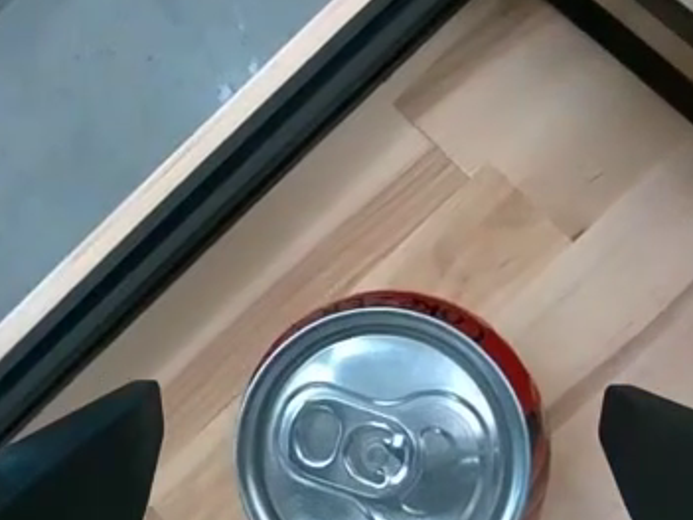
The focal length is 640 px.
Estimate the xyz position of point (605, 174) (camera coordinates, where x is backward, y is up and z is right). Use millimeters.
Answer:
(-239, 31, 94)

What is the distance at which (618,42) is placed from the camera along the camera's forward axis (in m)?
0.243

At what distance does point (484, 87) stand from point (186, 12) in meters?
1.159

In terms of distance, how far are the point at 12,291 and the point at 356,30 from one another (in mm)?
1187

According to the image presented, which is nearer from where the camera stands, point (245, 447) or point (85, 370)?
point (245, 447)

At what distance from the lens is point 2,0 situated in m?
1.350

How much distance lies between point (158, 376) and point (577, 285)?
0.165m

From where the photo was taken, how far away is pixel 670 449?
0.288ft

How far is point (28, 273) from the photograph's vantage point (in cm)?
122.5

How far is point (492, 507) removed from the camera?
10.8cm

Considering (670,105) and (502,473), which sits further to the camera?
(670,105)

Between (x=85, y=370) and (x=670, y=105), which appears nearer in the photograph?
(x=670, y=105)

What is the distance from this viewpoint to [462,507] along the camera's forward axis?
109 millimetres

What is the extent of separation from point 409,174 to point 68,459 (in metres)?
0.195

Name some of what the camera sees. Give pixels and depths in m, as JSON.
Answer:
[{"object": "red can", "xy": [378, 455], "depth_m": 0.113}]

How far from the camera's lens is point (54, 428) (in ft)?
0.272

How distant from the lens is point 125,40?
128.3 centimetres

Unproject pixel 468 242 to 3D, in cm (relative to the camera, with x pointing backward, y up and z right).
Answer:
(-24.3, 0.6, 4.6)
